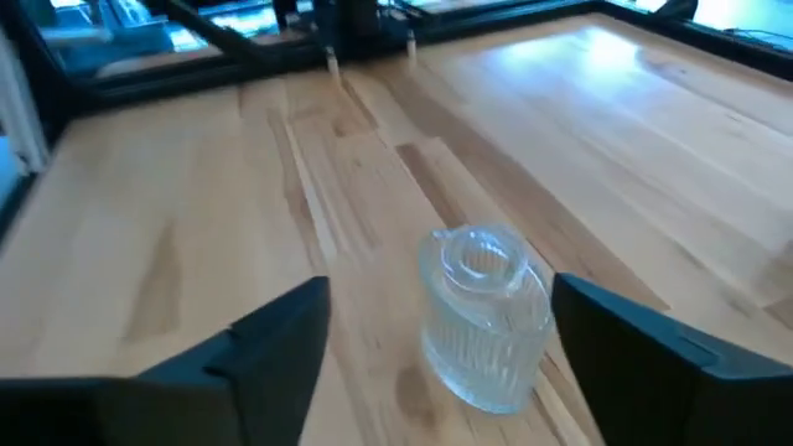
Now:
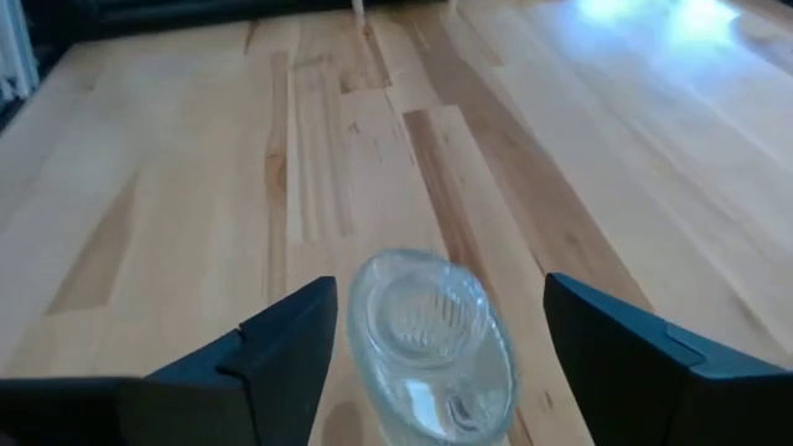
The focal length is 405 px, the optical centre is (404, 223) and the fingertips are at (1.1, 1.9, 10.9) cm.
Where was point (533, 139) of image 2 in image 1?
[507, 156]
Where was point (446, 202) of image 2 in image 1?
[450, 211]
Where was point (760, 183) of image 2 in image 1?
[686, 170]
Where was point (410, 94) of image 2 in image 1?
[397, 132]
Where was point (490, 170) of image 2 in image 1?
[479, 183]
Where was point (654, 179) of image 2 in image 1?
[607, 175]
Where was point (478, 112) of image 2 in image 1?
[458, 140]
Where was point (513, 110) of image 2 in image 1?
[486, 136]
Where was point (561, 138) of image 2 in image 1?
[529, 153]
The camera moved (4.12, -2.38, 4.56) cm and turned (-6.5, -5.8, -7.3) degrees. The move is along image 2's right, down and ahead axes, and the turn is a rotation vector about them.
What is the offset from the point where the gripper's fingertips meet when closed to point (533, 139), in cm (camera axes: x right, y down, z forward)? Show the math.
Same point in image 1: (507, 156)
Lens distortion: small
With the camera's turn undone = (507, 156) rotated by (6.5, 5.8, 7.3) degrees = (566, 122)
Parallax in x = 566 - 533 = 33 px
Pixels from centre = 566 - 404 = 162 px
Depth = (focal length · move right - pixels from centre · move ahead) / parallax = (405 · 4.12 - 162 · 4.56) / 33 = (1668.6 - 738.72) / 33 = 929.88 / 33 = 28.2 cm
Right of the camera = (x - centre x) · depth / focal length = (533 - 404) · 28.2 / 405 = 9.0 cm
Down from the camera = (y - centre y) · depth / focal length = (139 - 223) · 28.2 / 405 = -5.8 cm
Offset = (right, down, depth) - fingertips = (9.0, -5.8, 28.2) - (1.1, 1.9, 10.9) = (7.9, -7.7, 17.3) cm
Between the fingers? no
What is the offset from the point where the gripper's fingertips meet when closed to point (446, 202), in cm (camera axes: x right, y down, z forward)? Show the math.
Same point in image 1: (450, 211)
Lens distortion: small
With the camera's turn undone = (450, 211) rotated by (6.5, 5.8, 7.3) degrees = (497, 173)
Parallax in x = 497 - 446 = 51 px
Pixels from centre = 497 - 404 = 93 px
Depth = (focal length · move right - pixels from centre · move ahead) / parallax = (405 · 4.12 - 93 · 4.56) / 51 = (1668.6 - 424.08) / 51 = 1244.52 / 51 = 24.4 cm
Right of the camera = (x - centre x) · depth / focal length = (446 - 404) · 24.4 / 405 = 2.5 cm
Down from the camera = (y - centre y) · depth / focal length = (202 - 223) · 24.4 / 405 = -1.3 cm
Offset = (right, down, depth) - fingertips = (2.5, -1.3, 24.4) - (1.1, 1.9, 10.9) = (1.4, -3.2, 13.5) cm
Between the fingers? no
